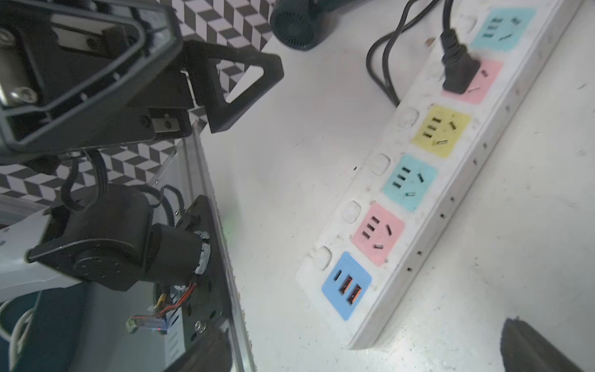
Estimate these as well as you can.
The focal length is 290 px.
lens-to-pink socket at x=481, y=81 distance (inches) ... 7
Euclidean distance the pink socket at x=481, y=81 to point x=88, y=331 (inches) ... 24
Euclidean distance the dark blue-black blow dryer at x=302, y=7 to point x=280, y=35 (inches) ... 2
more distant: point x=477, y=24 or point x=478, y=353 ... point x=477, y=24
